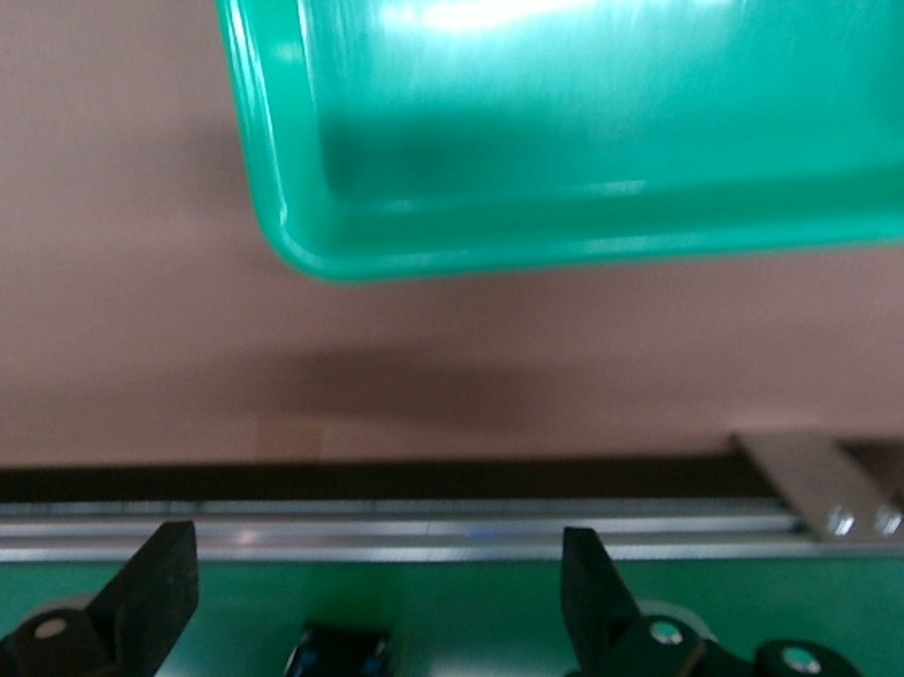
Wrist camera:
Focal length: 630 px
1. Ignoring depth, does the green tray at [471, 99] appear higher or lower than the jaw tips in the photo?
higher
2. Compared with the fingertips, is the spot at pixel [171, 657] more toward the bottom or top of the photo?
bottom
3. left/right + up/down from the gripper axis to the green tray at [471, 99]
0.027 meters right, 0.129 meters up
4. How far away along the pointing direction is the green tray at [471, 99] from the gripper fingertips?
0.071 meters
